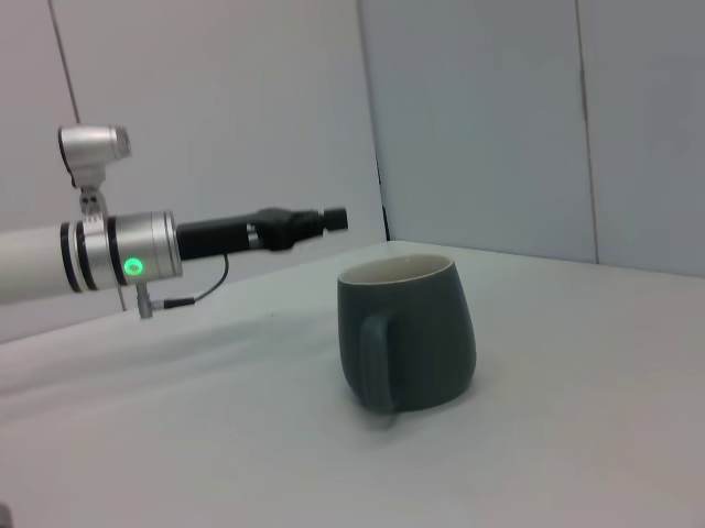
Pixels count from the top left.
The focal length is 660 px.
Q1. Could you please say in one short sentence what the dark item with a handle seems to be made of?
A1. It seems to be made of ceramic.

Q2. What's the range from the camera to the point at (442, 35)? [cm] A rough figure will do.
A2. 84 centimetres

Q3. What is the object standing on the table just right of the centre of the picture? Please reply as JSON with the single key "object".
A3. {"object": "mug"}

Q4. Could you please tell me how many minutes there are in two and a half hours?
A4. There are 150 minutes in two and a half hours.

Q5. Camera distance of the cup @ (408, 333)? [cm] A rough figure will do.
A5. 43 centimetres

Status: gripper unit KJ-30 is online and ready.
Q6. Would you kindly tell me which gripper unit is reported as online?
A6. The gripper unit reported as online is KJ-30.

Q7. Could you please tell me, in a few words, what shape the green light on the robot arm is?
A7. A round ring.

